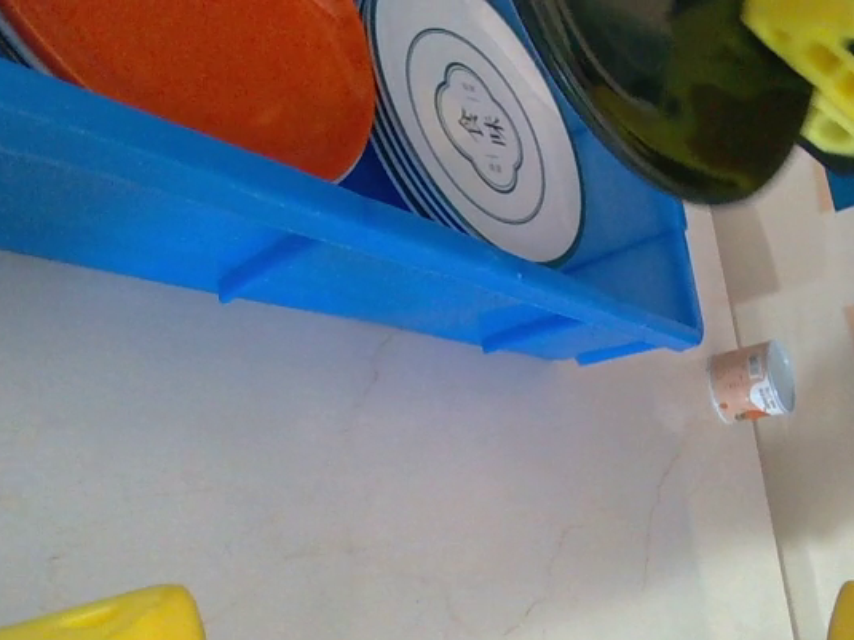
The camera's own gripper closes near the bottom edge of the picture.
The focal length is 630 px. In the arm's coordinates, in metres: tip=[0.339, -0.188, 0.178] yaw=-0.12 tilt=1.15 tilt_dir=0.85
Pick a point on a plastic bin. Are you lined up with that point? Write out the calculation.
Plastic bin: pixel (313, 248)
Going straight down, the gripper lands at: (94, 635)
Error right in the picture: about 0.010 m
Error up in the picture: about 0.110 m
Picture right, in the arm's axes = (cos(yaw), sin(yaw)) = (cos(-0.12), sin(-0.12)) = (0.993, -0.120)
Picture up, in the arm's axes = (-sin(yaw), cos(yaw)) = (0.120, 0.993)
Move = error right * picture right + error up * picture up = 0.010 * (0.993, -0.120) + 0.110 * (0.120, 0.993) = (0.023, 0.108) m
Target = tip + move = (0.339, -0.188) + (0.023, 0.108) = (0.362, -0.080) m
Length of the move = sqrt(0.023^2 + 0.108^2) = 0.110 m
Lined up (within 0.02 m)? 0.110 >= 0.02, so no
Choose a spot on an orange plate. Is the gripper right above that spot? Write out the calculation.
Orange plate: pixel (267, 75)
Going straight down, the gripper lands at: (94, 635)
Error right in the picture: about -0.002 m
Error up in the picture: about 0.194 m
Picture right, in the arm's axes = (cos(yaw), sin(yaw)) = (cos(-0.12), sin(-0.12)) = (0.993, -0.120)
Picture up, in the arm's axes = (-sin(yaw), cos(yaw)) = (0.120, 0.993)
Move = error right * picture right + error up * picture up = -0.002 * (0.993, -0.120) + 0.194 * (0.120, 0.993) = (0.021, 0.193) m
Target = tip + move = (0.339, -0.188) + (0.021, 0.193) = (0.360, 0.005) m
Length of the move = sqrt(0.021^2 + 0.193^2) = 0.194 m
Lined up (within 0.02 m)? 0.194 >= 0.02, so no
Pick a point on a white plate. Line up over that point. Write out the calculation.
White plate: pixel (468, 102)
Going straight down, the gripper lands at: (94, 635)
Error right in the picture: about 0.120 m
Error up in the picture: about 0.289 m
Picture right, in the arm's axes = (cos(yaw), sin(yaw)) = (cos(-0.12), sin(-0.12)) = (0.993, -0.120)
Picture up, in the arm's axes = (-sin(yaw), cos(yaw)) = (0.120, 0.993)
Move = error right * picture right + error up * picture up = 0.120 * (0.993, -0.120) + 0.289 * (0.120, 0.993) = (0.154, 0.273) m
Target = tip + move = (0.339, -0.188) + (0.154, 0.273) = (0.493, 0.085) m
Length of the move = sqrt(0.154^2 + 0.273^2) = 0.313 m
Lined up already (within 0.02 m)? 0.313 >= 0.02, so no
